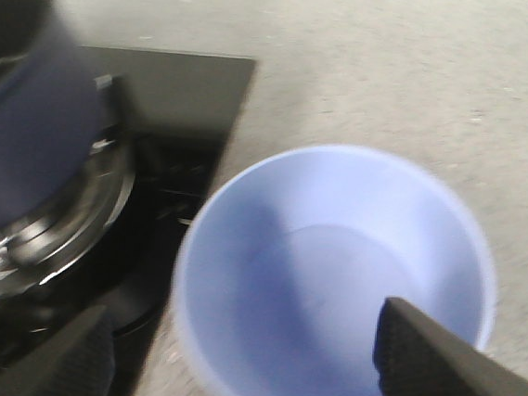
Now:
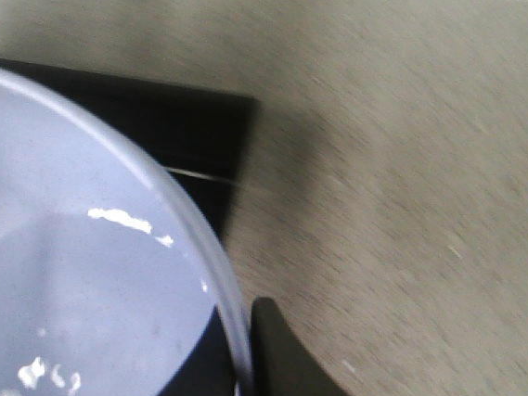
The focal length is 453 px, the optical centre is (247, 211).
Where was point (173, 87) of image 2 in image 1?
[169, 55]
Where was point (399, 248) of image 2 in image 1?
hidden
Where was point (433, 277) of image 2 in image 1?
hidden
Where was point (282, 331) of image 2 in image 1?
on the gripper
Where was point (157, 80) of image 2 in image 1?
[155, 51]
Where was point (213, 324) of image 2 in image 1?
on the gripper
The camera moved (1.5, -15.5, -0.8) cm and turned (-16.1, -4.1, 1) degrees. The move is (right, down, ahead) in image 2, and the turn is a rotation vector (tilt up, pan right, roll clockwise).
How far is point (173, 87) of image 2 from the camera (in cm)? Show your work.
In image 1: (169, 55)
Lens distortion: small
With the camera's turn undone = (169, 55) rotated by (16.1, 4.1, -1) degrees = (189, -103)
Disparity in y = -103 − 87 = -190 px
Pixels from centre = -103 − 211 = -314 px
Depth = (focal length × move down − pixels from centre × move ahead) / disparity = (453 × (-15.5) − (-314) × (-0.8)) / (-190) = (-7021.5 − 251.2) / (-190) = -7272.7 / (-190) = 38.3 cm
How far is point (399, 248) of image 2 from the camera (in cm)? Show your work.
In image 1: hidden, so can't triangulate
Depth by eye ≈ 30.7 cm
